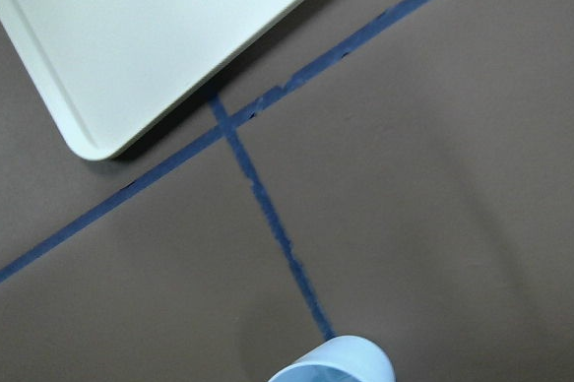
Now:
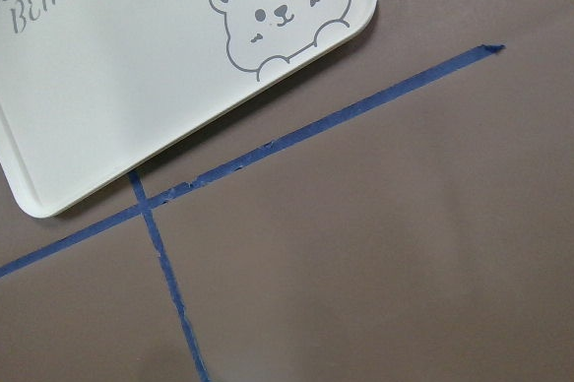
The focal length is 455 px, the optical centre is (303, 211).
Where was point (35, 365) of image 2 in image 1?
[109, 345]
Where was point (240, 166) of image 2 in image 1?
[348, 51]
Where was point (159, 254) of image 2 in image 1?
[251, 183]
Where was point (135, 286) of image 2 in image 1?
[224, 228]
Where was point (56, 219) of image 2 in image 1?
[116, 162]
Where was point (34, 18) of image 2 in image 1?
out of view
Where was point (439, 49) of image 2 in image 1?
out of view
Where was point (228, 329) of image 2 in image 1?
[353, 261]
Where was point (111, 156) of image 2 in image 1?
[179, 72]
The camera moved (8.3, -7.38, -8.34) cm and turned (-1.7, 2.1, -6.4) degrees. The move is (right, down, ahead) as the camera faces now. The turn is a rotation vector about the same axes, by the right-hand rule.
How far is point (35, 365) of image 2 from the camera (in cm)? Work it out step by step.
In image 1: (109, 345)
Lens distortion: small
Corrected for the turn = (109, 345) rotated by (1.7, -2.1, 6.4) degrees = (77, 309)
Shift in y = 309 − 365 = -56 px
Pixels from centre = 309 − 211 = 98 px
Depth = (focal length × move down − pixels from centre × move ahead) / shift = (455 × (-7.38) − 98 × (-8.34)) / (-56) = (-3357.9 − (-817.32)) / (-56) = -2540.58 / (-56) = 45.4 cm
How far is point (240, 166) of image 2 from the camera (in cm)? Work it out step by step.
In image 1: (348, 51)
Lens distortion: small
Corrected for the turn = (348, 51) rotated by (1.7, -2.1, 6.4) degrees = (350, 41)
Shift in y = 41 − 166 = -125 px
Pixels from centre = 41 − 211 = -170 px
Depth = (focal length × move down − pixels from centre × move ahead) / shift = (455 × (-7.38) − (-170) × (-8.34)) / (-125) = (-3357.9 − 1417.8) / (-125) = -4775.7 / (-125) = 38.2 cm
